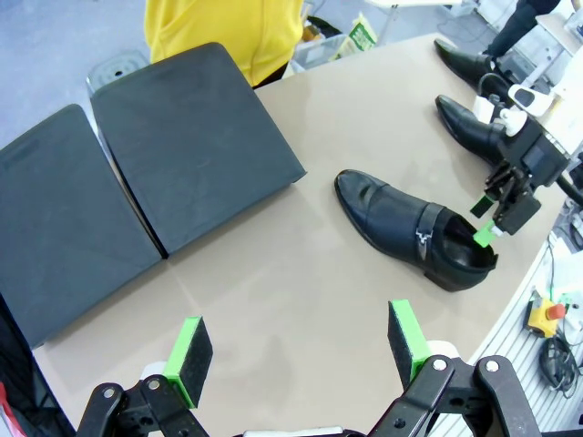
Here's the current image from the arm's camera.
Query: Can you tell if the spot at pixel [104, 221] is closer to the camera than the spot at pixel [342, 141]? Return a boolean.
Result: True
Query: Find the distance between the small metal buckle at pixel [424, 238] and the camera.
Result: 17.0 inches.
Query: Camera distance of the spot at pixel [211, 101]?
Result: 16.6 inches.
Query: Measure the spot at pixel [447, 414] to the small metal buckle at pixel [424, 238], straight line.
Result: 15.7 inches.
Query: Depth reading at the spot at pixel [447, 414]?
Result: 21.1 inches.
